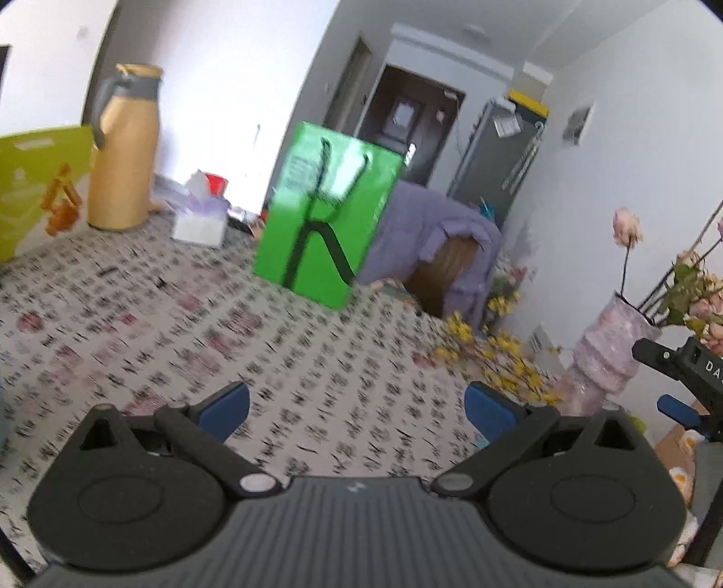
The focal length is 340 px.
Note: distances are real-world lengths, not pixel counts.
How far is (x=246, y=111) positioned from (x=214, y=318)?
9.359ft

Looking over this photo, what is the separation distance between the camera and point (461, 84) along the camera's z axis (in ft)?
13.231

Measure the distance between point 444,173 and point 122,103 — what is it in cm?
479.4

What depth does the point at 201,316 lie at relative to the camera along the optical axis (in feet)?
1.456

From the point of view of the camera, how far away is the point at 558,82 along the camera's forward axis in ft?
8.018

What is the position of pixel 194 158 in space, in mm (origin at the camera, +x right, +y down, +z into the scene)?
(-1623, -1406, 2865)

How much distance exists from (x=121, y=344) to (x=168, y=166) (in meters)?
3.443

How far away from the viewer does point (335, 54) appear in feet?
8.638

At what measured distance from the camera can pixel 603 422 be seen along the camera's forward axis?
72mm

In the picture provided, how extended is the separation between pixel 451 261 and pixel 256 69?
2.569 metres

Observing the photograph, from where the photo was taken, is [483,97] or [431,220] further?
[483,97]

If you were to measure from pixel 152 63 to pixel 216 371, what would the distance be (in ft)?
13.029

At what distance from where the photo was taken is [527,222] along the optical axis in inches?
91.80

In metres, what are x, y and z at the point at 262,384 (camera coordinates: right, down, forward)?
(-0.115, 0.100, 0.388)

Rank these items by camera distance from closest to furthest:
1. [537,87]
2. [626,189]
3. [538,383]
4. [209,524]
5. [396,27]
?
1. [209,524]
2. [538,383]
3. [626,189]
4. [537,87]
5. [396,27]

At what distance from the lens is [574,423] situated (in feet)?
0.264

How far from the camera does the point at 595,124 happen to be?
1.517 m

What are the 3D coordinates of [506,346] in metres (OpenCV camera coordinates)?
(0.251, 0.077, 0.528)

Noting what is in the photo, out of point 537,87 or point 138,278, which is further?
point 537,87

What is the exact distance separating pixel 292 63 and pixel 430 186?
2950 mm

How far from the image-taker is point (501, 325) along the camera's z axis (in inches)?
80.75

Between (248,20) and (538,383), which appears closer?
(538,383)

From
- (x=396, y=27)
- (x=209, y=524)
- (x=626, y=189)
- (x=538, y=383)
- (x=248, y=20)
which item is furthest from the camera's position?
(x=396, y=27)
